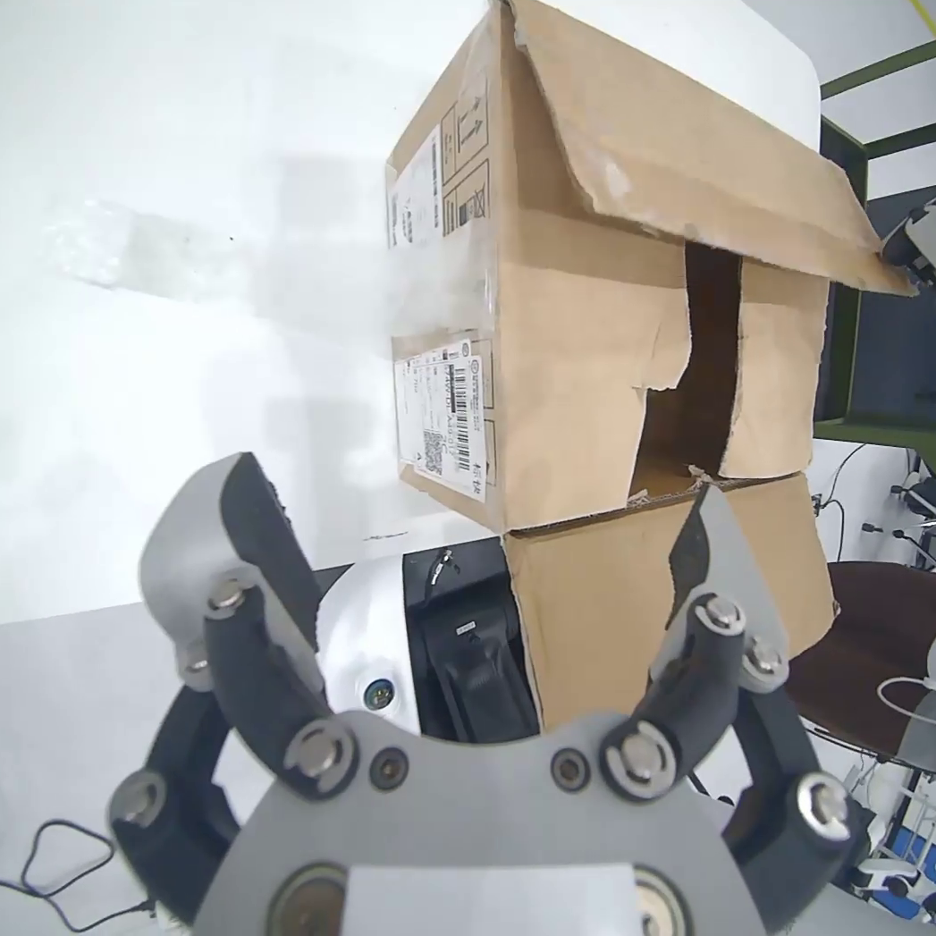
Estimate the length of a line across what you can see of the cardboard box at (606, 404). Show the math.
Actual size ~ 32.8 cm
Opposite edges: (539, 694), (683, 75)
Size in the image = sqrt((683 - 539)**2 + (694 - 75)**2) = 636 px
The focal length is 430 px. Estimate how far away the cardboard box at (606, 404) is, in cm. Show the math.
Depth = focal length * actual size / size in the image = 430 * 32.8 / 636 = 22.2 cm
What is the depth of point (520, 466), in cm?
20.6
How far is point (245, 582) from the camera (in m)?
0.085
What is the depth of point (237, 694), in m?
0.070
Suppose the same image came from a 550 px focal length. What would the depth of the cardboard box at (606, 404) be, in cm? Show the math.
Depth = focal length * actual size / size in the image = 550 * 32.8 / 636 = 28.4 cm
